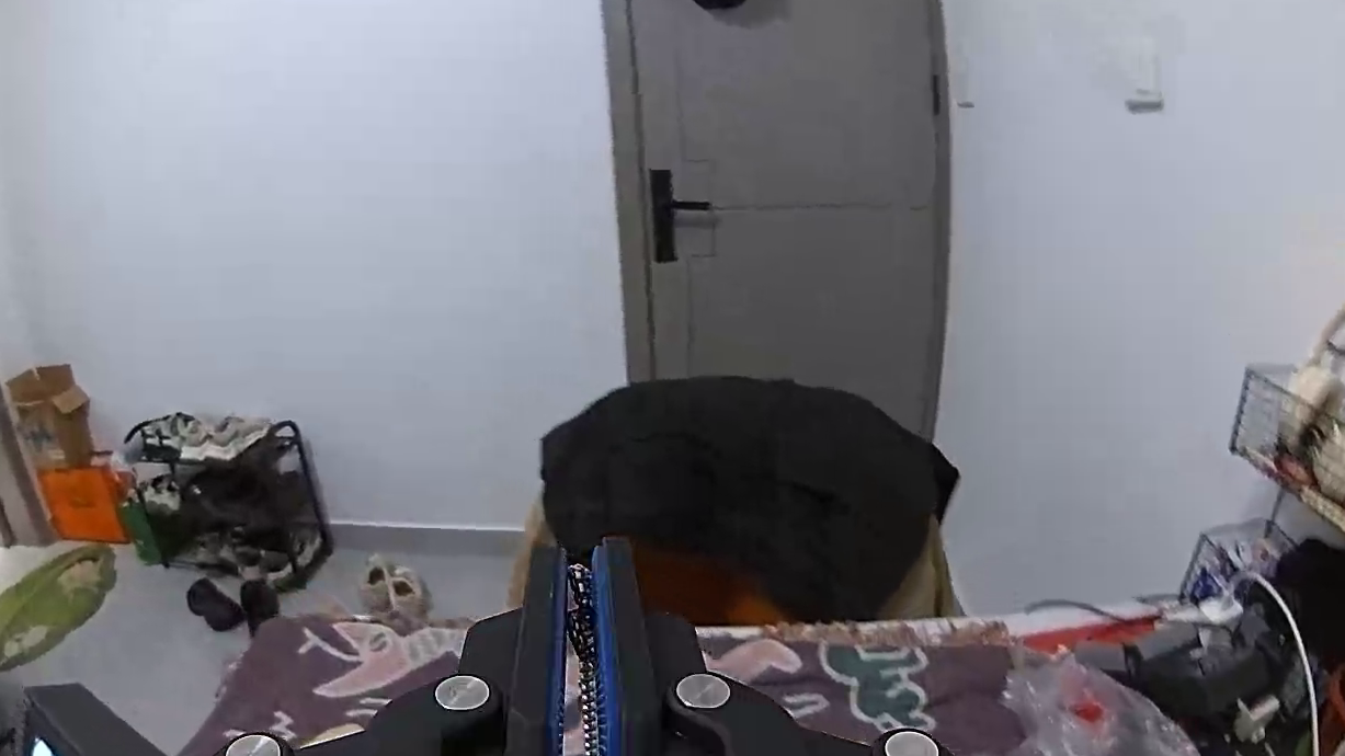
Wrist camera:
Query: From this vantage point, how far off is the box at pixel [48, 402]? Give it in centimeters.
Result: The camera is 198.2cm from the box at pixel [48, 402].
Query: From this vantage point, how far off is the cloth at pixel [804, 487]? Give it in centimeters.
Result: The camera is 73.2cm from the cloth at pixel [804, 487].
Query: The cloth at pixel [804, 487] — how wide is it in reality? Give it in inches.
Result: I'd put it at 9.2in.
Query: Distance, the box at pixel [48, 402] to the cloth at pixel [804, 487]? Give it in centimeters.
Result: Around 256.7cm.
